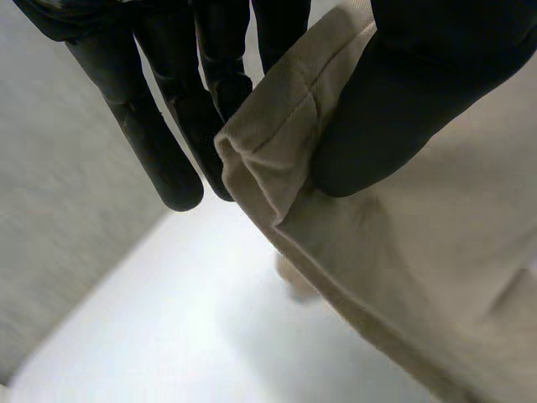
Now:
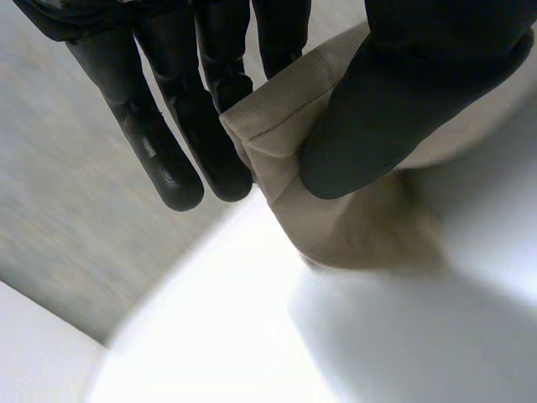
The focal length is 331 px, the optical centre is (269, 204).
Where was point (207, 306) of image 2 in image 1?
[129, 330]
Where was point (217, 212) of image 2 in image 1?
[124, 249]
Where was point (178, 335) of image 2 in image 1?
[103, 358]
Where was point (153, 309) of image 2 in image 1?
[67, 341]
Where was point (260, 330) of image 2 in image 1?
[179, 341]
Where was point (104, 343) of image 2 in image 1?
[5, 385]
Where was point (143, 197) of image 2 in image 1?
[53, 240]
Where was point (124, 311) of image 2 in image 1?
[29, 348]
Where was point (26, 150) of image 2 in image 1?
out of view
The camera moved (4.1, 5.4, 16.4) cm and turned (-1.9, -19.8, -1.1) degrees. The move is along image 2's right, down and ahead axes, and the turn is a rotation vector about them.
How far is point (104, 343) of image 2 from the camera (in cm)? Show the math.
In image 1: (5, 385)
Lens distortion: small
With the camera's turn undone = (5, 385) rotated by (1.9, 19.8, 1.1) degrees = (156, 338)
Parallax in x = 156 − 104 = 52 px
Pixels from centre = 156 − 269 = -113 px
Depth = (focal length × move right − pixels from centre × move ahead) / parallax = (331 × 4.1 − (-113) × 16.4) / 52 = (1357.1 − (-1853.2)) / 52 = 3210.3 / 52 = 61.7 cm
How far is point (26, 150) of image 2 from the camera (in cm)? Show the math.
In image 1: out of view, so can't triangulate
Depth by eye ≈ 52.9 cm
